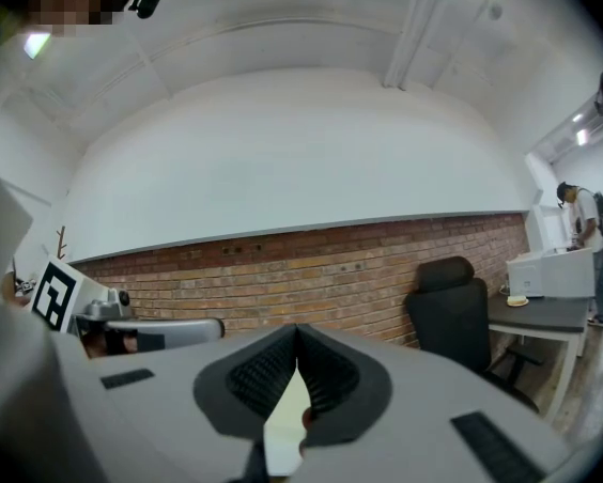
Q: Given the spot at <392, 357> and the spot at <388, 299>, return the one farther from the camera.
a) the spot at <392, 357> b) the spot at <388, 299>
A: b)
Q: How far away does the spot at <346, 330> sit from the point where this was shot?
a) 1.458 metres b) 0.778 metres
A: b)
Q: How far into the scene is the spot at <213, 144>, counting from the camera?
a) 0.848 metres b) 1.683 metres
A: a)
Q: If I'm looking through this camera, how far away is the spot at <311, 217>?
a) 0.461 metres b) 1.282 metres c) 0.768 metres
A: c)
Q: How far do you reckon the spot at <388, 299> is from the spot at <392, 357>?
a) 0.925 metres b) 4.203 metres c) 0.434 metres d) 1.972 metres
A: a)
